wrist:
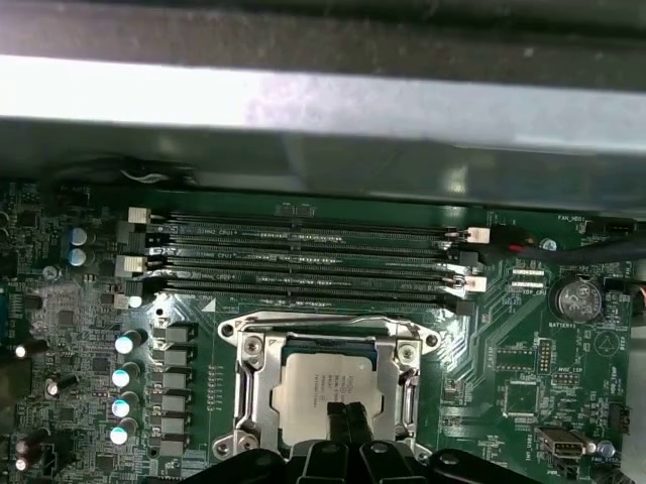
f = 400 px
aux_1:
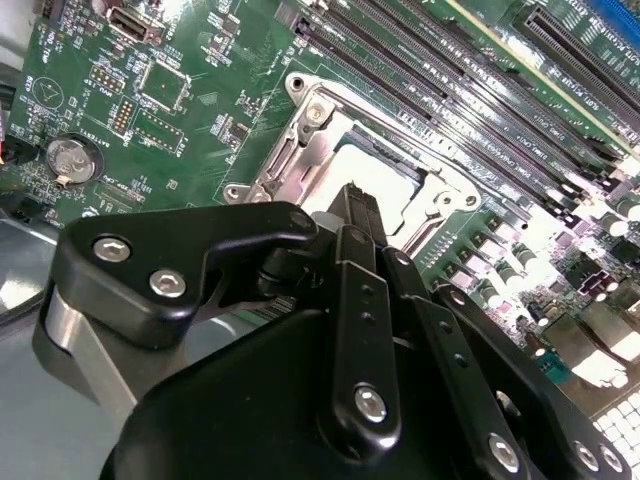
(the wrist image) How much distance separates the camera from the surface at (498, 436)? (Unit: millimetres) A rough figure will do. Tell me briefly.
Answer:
Somewhere near 187 millimetres.
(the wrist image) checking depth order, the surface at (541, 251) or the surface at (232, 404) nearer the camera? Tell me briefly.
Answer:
I'd say the surface at (541, 251).
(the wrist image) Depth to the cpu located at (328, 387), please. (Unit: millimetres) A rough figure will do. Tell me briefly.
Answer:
177 millimetres or so.
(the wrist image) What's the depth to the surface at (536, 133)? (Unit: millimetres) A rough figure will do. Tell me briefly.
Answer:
It's 36 millimetres away.
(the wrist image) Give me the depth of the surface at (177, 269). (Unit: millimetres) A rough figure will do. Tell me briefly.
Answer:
Estimated at 181 millimetres.
